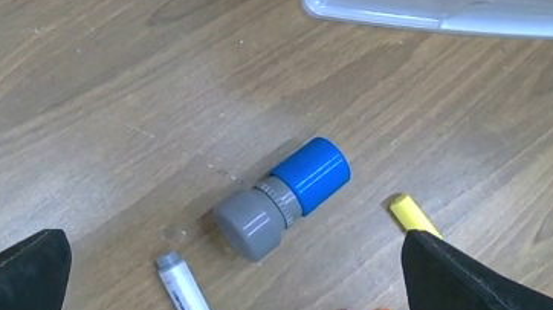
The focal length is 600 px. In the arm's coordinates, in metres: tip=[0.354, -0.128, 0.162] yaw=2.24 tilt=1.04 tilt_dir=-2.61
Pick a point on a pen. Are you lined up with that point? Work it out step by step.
Pen: pixel (171, 268)
Spot straight below the gripper: (181, 252)
Error right in the image ≈ -0.004 m
Error up in the image ≈ -0.007 m
Image right, in the arm's axes = (cos(yaw), sin(yaw)) = (cos(2.24), sin(2.24)) = (-0.620, 0.784)
Image up, in the arm's axes = (-sin(yaw), cos(yaw)) = (-0.784, -0.620)
Move = error right × image right + error up × image up = -0.004 × (-0.620, 0.784) + (-0.007) × (-0.784, -0.620) = (0.008, 0.001) m
Goal = tip + move = (0.354, -0.128) + (0.008, 0.001) = (0.362, -0.127) m
Length of the move = √(0.008² + 0.001²) = 0.008 m
Lined up (within 0.02 m)? 0.008 < 0.02, so yes
